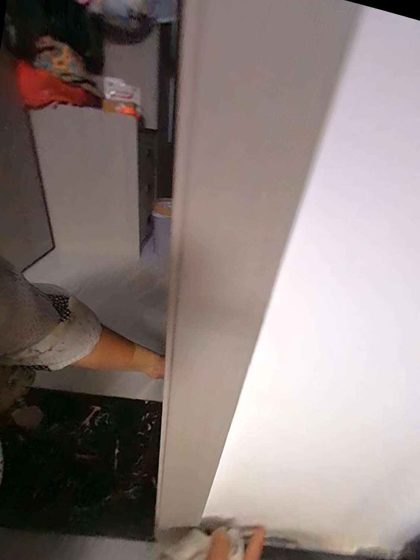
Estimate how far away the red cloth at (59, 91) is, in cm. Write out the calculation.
Endpoints: (15, 74), (101, 107)
Real size ≈ 38.8 cm
Apparent size = √((101 − 15)² + (107 − 74)²) = 92 px
Focal length ≈ 240 px
Distance = focal length × real size / apparent size = 240 × 38.8 / 92 = 101.2 cm
